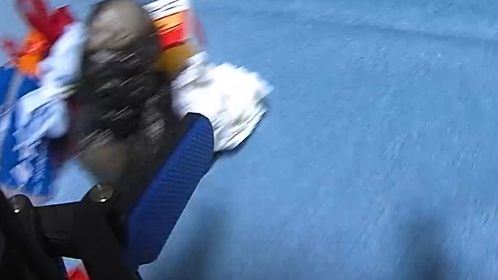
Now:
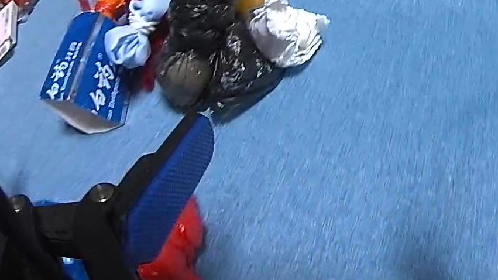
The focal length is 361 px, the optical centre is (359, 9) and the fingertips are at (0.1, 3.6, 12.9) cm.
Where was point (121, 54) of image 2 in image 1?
[35, 129]
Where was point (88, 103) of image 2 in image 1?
[12, 180]
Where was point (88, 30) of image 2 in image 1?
[5, 92]
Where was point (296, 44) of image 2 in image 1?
[227, 126]
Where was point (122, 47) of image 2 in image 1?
[35, 120]
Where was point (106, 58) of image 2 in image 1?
[21, 132]
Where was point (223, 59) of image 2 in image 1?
[140, 146]
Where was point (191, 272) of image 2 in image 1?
out of view
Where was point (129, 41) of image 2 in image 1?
[41, 113]
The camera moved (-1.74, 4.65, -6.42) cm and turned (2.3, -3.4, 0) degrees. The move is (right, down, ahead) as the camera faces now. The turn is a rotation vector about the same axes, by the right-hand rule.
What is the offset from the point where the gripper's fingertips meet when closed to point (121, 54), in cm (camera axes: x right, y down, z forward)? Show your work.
In image 1: (35, 129)
Lens distortion: too large to triangulate
Depth by eye ~ 21.4 cm
Right of the camera ~ -16.9 cm
Down from the camera ~ 3.2 cm
From the fingertips = (right, down, depth) - fingertips = (-16.9, 3.2, 21.4) - (0.1, 3.6, 12.9) = (-17.0, -0.4, 8.5) cm
Is that point where the fingertips would close? no
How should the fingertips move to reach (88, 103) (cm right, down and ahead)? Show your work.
In image 1: (12, 180)
Lens distortion: too large to triangulate
Depth by eye ~ 20.3 cm
Right of the camera ~ -19.9 cm
Down from the camera ~ 6.9 cm
From the fingertips = (right, down, depth) - fingertips = (-19.9, 6.9, 20.3) - (0.1, 3.6, 12.9) = (-20.0, 3.3, 7.4) cm
Is that point where the fingertips would close? no
